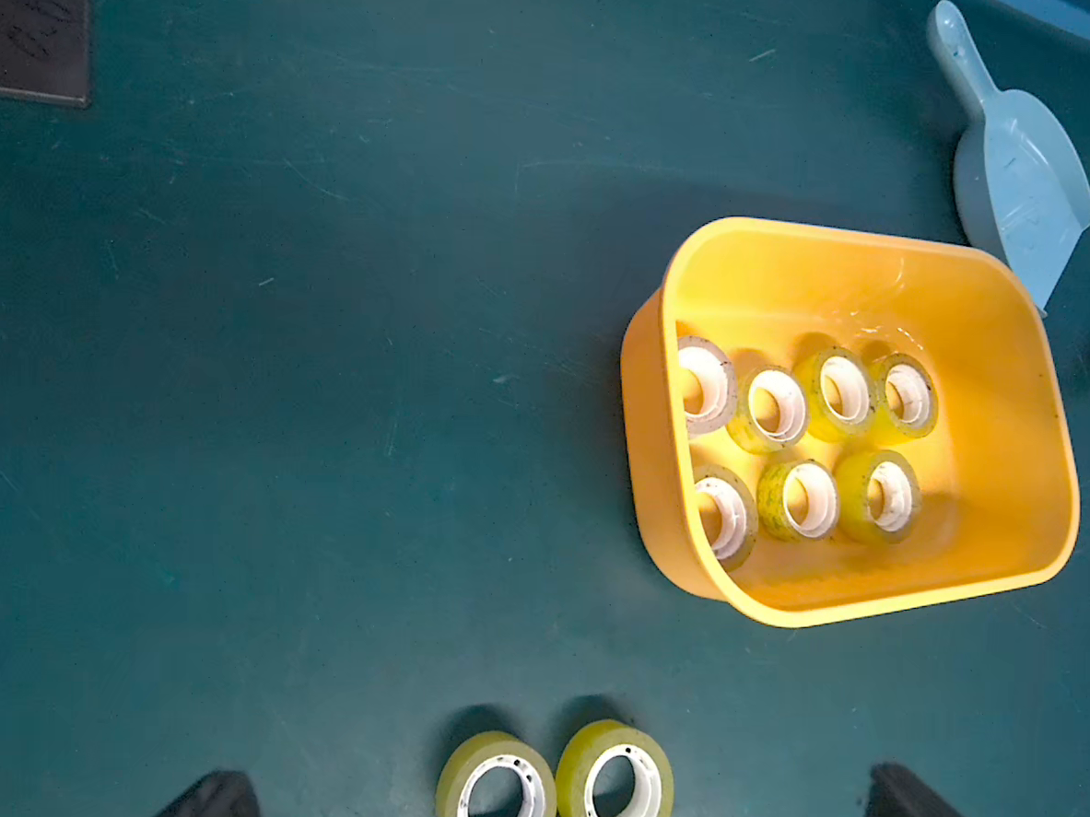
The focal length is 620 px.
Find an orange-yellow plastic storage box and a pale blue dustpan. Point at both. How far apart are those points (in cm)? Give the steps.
Orange-yellow plastic storage box: pixel (778, 289), depth ≈ 33.0 cm
Pale blue dustpan: pixel (1024, 197), depth ≈ 43.7 cm
Offset in the image plane ≈ 22.7 cm
Depth offset = 43.7 − 33.0 = 10.7 cm
Total distance = √(offset in the image plane² + depth offset²) = √(22.7² + 10.7²) = 25.1 cm
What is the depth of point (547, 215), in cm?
30.6
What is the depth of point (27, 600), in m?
0.207
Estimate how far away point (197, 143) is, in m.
0.252
